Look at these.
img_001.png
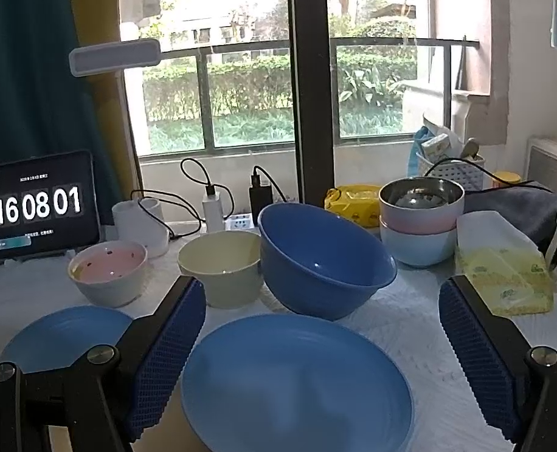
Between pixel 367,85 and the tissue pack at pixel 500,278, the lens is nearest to the tissue pack at pixel 500,278.
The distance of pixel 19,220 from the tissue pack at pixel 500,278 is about 0.762 metres.
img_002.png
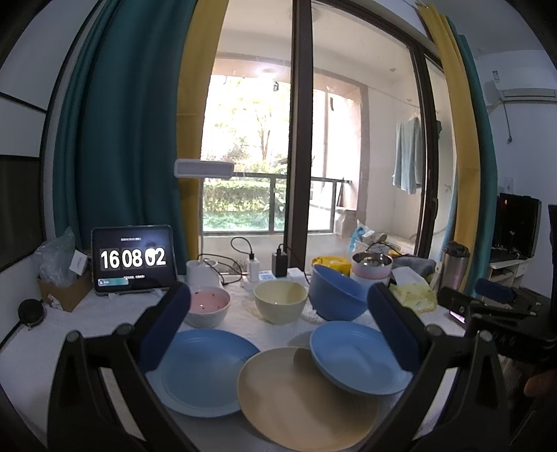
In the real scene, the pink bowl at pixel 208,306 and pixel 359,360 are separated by 0.340 metres, point to point.
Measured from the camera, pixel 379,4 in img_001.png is 1.892 metres away.
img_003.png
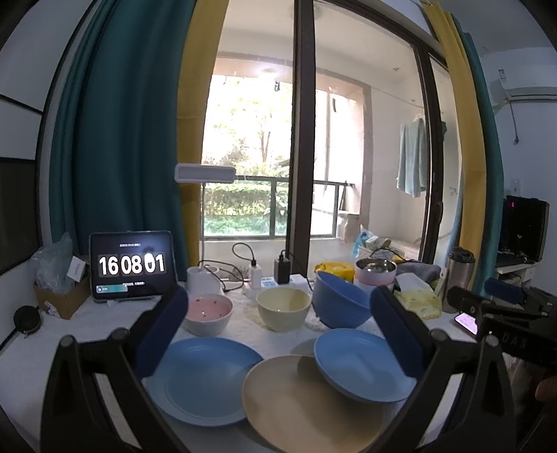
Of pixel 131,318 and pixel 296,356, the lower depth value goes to pixel 296,356.
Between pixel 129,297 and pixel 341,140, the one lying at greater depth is pixel 341,140.
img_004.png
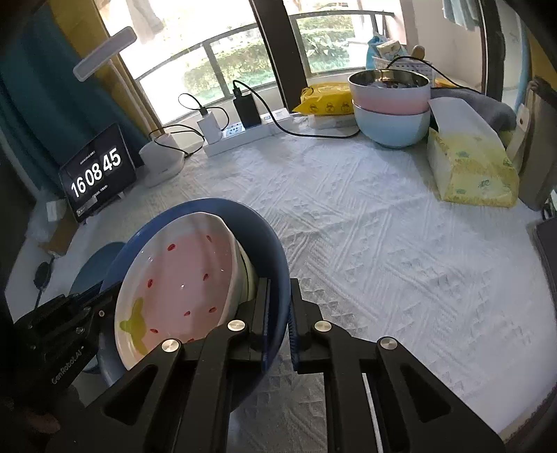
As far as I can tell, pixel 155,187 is 0.401 metres from the camera.
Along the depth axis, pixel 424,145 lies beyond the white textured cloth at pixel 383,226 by 0.054 metres.
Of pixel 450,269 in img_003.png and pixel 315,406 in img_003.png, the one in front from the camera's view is pixel 315,406 in img_003.png.
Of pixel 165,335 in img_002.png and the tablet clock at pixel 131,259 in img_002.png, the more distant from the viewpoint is the tablet clock at pixel 131,259 in img_002.png.
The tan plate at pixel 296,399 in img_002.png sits 0.231 metres from the camera.
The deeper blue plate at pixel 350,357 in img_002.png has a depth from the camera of 0.299 metres.
